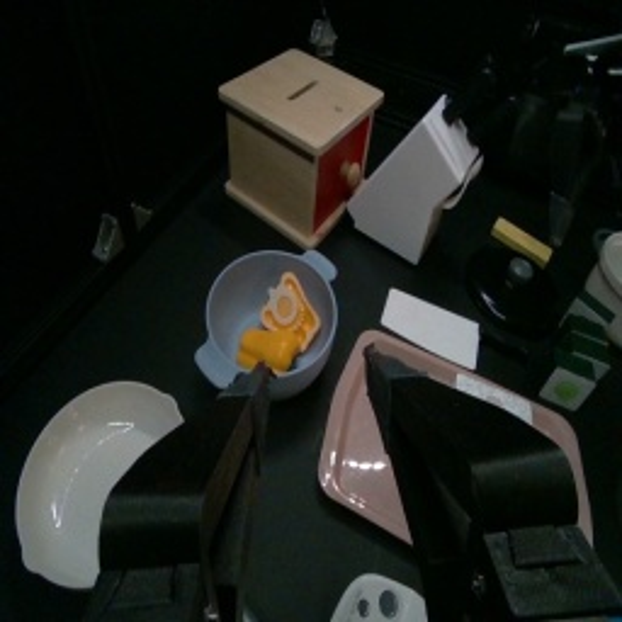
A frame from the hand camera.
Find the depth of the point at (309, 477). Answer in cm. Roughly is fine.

Estimated at 38 centimeters.

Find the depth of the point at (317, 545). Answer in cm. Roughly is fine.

Estimated at 35 centimeters.

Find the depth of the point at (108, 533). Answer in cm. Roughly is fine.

Estimated at 7 centimeters.

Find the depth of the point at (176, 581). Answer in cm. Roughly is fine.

Estimated at 7 centimeters.

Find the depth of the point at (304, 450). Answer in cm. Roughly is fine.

Estimated at 39 centimeters.

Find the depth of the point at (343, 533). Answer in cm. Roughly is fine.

Estimated at 35 centimeters.

